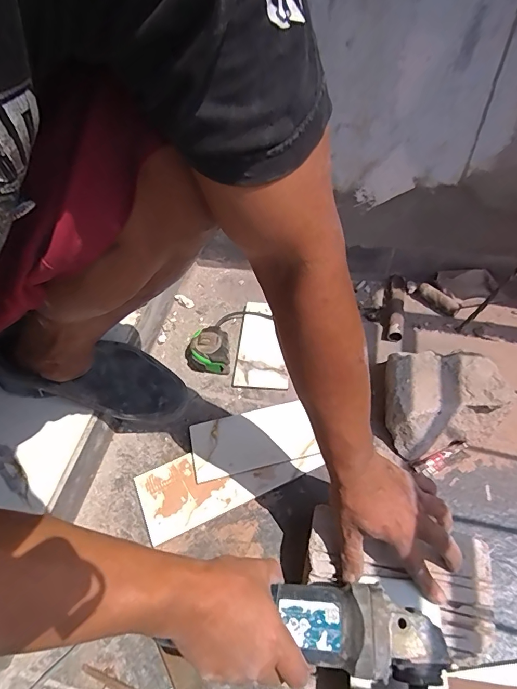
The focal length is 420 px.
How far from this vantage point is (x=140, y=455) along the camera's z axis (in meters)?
0.636

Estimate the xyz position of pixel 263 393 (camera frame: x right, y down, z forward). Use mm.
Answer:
(9, 81, 690)

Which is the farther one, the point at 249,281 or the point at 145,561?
the point at 249,281

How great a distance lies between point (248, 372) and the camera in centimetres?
70.4

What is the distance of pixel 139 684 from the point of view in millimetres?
475

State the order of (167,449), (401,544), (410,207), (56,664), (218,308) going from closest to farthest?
1. (401,544)
2. (56,664)
3. (167,449)
4. (410,207)
5. (218,308)

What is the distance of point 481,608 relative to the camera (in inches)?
17.18

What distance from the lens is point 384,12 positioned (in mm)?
514

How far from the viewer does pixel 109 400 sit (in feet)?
1.884

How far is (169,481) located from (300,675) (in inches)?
12.03

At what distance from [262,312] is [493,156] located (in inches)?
17.23

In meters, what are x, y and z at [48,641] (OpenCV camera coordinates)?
(-0.146, 0.206, 0.289)

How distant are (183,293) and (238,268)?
0.128 meters

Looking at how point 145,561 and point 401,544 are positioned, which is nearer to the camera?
point 145,561

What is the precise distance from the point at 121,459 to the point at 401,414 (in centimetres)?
41.6

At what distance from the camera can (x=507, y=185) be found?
2.063ft

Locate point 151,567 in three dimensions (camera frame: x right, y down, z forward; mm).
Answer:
(-84, 176, 330)

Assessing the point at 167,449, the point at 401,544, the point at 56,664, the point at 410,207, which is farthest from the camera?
the point at 410,207

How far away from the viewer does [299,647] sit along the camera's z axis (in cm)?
37.2

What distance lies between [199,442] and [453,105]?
0.600 meters

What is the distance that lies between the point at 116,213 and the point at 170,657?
49.3cm

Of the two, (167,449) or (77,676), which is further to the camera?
(167,449)

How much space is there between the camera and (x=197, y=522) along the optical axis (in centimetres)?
56.4
